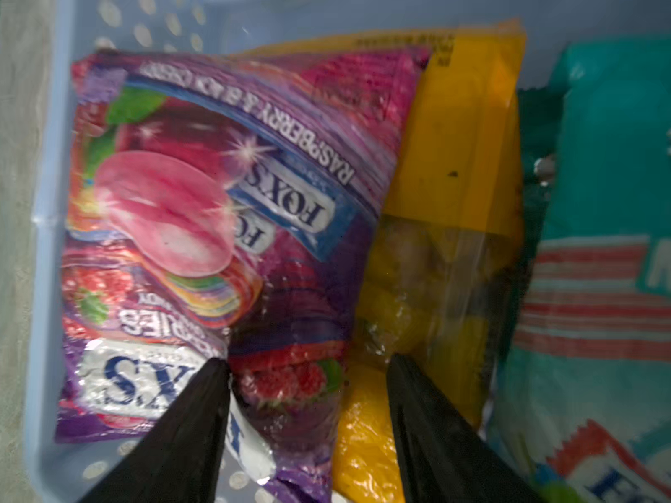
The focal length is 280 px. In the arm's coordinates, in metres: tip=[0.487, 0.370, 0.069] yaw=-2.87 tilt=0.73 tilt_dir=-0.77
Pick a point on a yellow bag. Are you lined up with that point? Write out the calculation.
Yellow bag: at (457, 164)
Spot straight below the gripper: (312, 412)
Gap right in the image ≈ 0.047 m
Gap up in the image ≈ 0.077 m
Image right, in the arm's axes = (cos(yaw), sin(yaw)) = (cos(-2.87), sin(-2.87)) = (-0.963, -0.268)
Image up, in the arm's axes = (-sin(yaw), cos(yaw)) = (0.268, -0.963)
Move = gap right × image right + gap up × image up = 0.047 × (-0.963, -0.268) + 0.077 × (0.268, -0.963) = (-0.025, -0.087) m
Goal = tip + move = (0.487, 0.370) + (-0.025, -0.087) = (0.462, 0.283) m
Distance to move = √((-0.025)² + (-0.087)²) = 0.091 m
Lined up (within 0.02 m)? 0.091 ≥ 0.02, so no
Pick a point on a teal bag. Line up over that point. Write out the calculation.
Teal bag: at (613, 209)
Spot straight below the gripper: (312, 412)
Gap right in the image ≈ 0.080 m
Gap up in the image ≈ 0.058 m
Image right, in the arm's axes = (cos(yaw), sin(yaw)) = (cos(-2.87), sin(-2.87)) = (-0.963, -0.268)
Image up, in the arm's axes = (-sin(yaw), cos(yaw)) = (0.268, -0.963)
Move = gap right × image right + gap up × image up = 0.080 × (-0.963, -0.268) + 0.058 × (0.268, -0.963) = (-0.061, -0.077) m
Goal = tip + move = (0.487, 0.370) + (-0.061, -0.077) = (0.426, 0.293) m
Distance to move = √((-0.061)² + (-0.077)²) = 0.098 m
Already lined up (within 0.02 m)? 0.098 ≥ 0.02, so no
